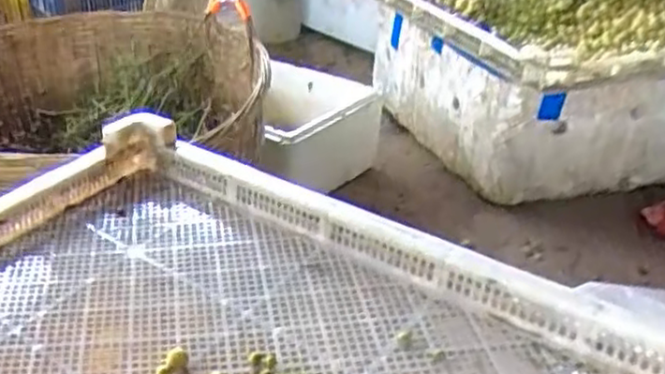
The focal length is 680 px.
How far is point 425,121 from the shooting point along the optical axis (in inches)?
71.12

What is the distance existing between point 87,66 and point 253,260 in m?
0.753

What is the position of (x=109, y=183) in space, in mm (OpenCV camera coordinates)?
(-259, -5, 761)

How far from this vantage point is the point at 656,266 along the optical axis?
140.9 cm

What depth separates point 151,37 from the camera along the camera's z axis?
1.319m

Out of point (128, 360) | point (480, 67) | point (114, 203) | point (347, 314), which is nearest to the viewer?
point (128, 360)

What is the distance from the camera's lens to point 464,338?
23.69 inches

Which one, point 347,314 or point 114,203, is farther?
point 114,203

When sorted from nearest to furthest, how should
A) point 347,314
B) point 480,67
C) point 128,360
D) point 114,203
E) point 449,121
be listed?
point 128,360
point 347,314
point 114,203
point 480,67
point 449,121

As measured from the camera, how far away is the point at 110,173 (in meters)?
0.761

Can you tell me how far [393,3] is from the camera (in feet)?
5.627

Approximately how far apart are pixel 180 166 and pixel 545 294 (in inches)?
15.98

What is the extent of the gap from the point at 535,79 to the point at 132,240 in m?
0.805

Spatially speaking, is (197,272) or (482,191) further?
(482,191)

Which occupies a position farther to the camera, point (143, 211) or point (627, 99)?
point (627, 99)

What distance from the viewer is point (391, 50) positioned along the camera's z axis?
6.274ft

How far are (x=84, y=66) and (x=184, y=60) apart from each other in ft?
0.635

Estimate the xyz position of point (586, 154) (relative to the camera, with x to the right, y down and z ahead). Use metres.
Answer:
(0.495, -0.064, 1.521)

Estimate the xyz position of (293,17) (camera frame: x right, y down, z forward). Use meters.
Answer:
(-0.135, -0.549, 2.251)

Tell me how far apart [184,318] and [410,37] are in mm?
1252

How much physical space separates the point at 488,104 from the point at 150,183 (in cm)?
86.9

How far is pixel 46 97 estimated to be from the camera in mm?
1280

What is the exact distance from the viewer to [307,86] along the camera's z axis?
5.342 ft
